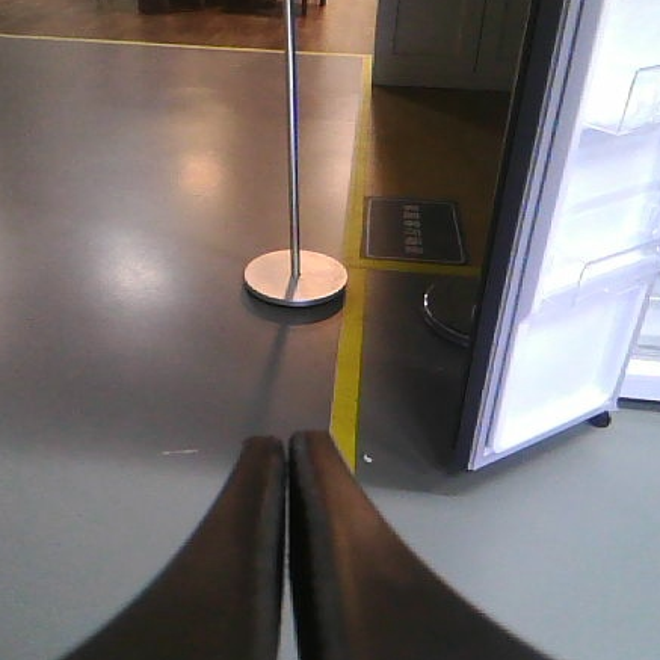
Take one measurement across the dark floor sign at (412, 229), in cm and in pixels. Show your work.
Real span ≈ 28.7 cm
Opposite edges: (364, 226), (460, 233)
Span in the image = sqrt((460 - 364)^2 + (233 - 226)^2) = 96 px
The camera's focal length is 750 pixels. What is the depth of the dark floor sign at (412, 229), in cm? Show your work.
Distance = focal length * real span / span in the image = 750 * 28.7 / 96 = 224.2 cm
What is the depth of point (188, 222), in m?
2.292
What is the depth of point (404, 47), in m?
3.573
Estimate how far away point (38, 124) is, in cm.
308.8
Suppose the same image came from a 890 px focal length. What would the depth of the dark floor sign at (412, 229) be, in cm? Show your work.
Distance = focal length * real span / span in the image = 890 * 28.7 / 96 = 266.1 cm
